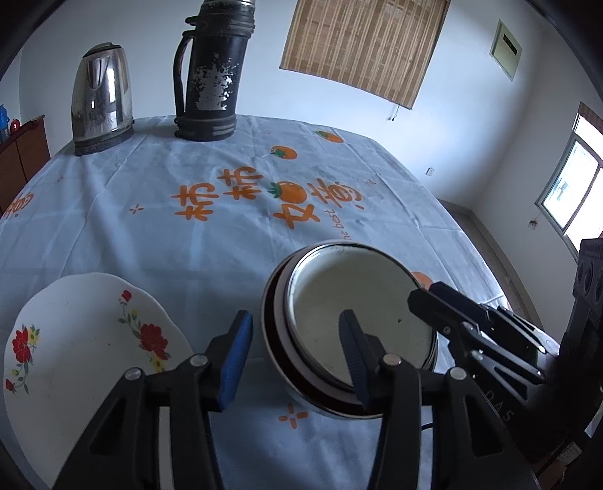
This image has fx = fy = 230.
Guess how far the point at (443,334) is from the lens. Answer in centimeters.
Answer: 11.2 centimeters
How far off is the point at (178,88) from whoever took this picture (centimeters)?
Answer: 32.6 centimeters
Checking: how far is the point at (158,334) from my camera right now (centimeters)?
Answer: 12.0 centimeters
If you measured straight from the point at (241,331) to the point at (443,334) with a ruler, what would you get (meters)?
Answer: 0.115 meters
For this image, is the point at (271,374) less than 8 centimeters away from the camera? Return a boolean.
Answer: False
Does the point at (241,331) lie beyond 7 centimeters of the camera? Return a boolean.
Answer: True
